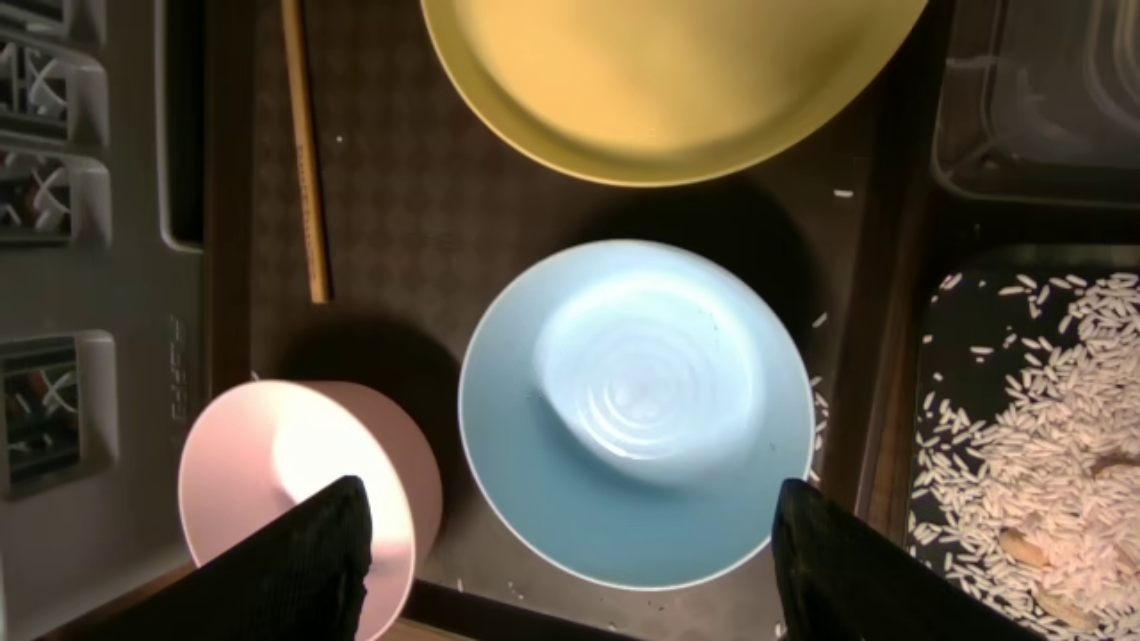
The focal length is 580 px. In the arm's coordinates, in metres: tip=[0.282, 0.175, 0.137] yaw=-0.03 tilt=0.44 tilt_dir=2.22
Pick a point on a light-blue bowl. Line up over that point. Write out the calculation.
Light-blue bowl: pixel (638, 421)
Spot straight below the gripper: (666, 374)
Error right in the image ≈ -0.011 m
Error up in the image ≈ -0.020 m
Image right, in the arm's axes = (cos(yaw), sin(yaw)) = (cos(-0.03), sin(-0.03)) = (1.000, -0.030)
Image up, in the arm's axes = (-sin(yaw), cos(yaw)) = (0.030, 1.000)
Move = error right × image right + error up × image up = -0.011 × (1.000, -0.030) + (-0.020) × (0.030, 1.000) = (-0.012, -0.020) m
New position = tip + move = (0.282, 0.175) + (-0.012, -0.020) = (0.270, 0.155) m
Distance to move = √((-0.012)² + (-0.020)²) = 0.023 m
Lined up to begin with (within 0.02 m)? 0.023 ≥ 0.02, so no
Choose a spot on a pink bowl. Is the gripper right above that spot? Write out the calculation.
Pink bowl: pixel (282, 435)
Spot straight below the gripper: (666, 374)
Error right in the image ≈ -0.190 m
Error up in the image ≈ -0.043 m
Image right, in the arm's axes = (cos(yaw), sin(yaw)) = (cos(-0.03), sin(-0.03)) = (1.000, -0.030)
Image up, in the arm's axes = (-sin(yaw), cos(yaw)) = (0.030, 1.000)
Move = error right × image right + error up × image up = -0.190 × (1.000, -0.030) + (-0.043) × (0.030, 1.000) = (-0.191, -0.037) m
New position = tip + move = (0.282, 0.175) + (-0.191, -0.037) = (0.091, 0.138) m
Distance to move = √((-0.191)² + (-0.037)²) = 0.195 m
Lined up (within 0.02 m)? 0.195 ≥ 0.02, so no
